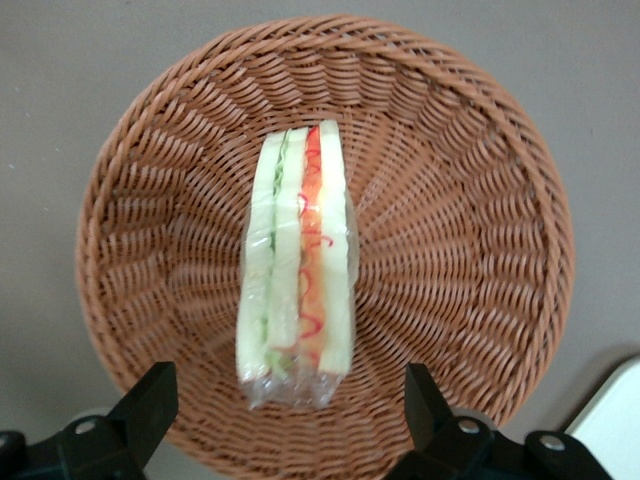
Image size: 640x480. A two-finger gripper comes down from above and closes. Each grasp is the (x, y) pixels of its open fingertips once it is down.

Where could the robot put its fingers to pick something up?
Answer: [[219, 313], [382, 297]]

